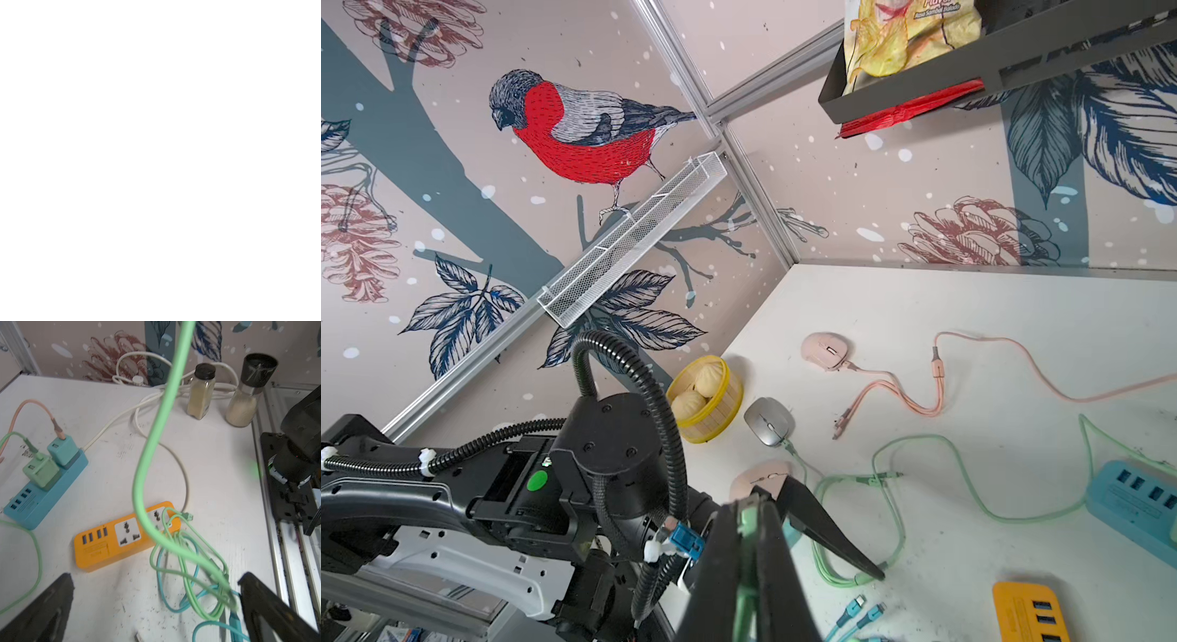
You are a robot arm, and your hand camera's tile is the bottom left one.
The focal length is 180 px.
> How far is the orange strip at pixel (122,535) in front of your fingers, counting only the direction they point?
0.142 metres
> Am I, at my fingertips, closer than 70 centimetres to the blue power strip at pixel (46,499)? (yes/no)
yes
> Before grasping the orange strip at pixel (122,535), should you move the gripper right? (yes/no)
no
